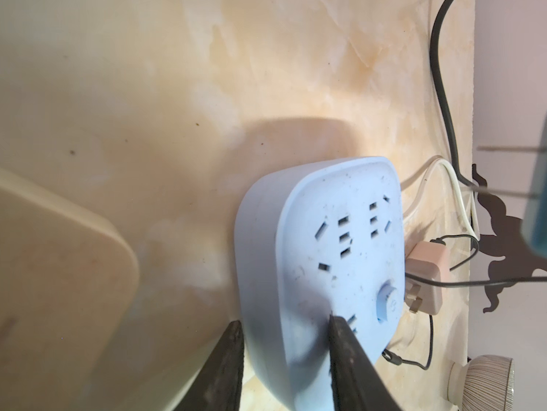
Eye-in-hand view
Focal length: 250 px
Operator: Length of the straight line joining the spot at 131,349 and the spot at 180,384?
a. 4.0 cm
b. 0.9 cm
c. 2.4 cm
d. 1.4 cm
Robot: c
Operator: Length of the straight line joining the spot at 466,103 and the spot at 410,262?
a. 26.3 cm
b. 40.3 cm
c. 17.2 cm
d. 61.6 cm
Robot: a
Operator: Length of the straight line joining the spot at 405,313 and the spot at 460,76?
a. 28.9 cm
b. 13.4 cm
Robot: a
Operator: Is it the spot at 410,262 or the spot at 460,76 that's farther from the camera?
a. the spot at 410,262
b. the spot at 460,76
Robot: b
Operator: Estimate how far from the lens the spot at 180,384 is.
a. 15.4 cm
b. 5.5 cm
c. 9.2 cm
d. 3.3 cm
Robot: c
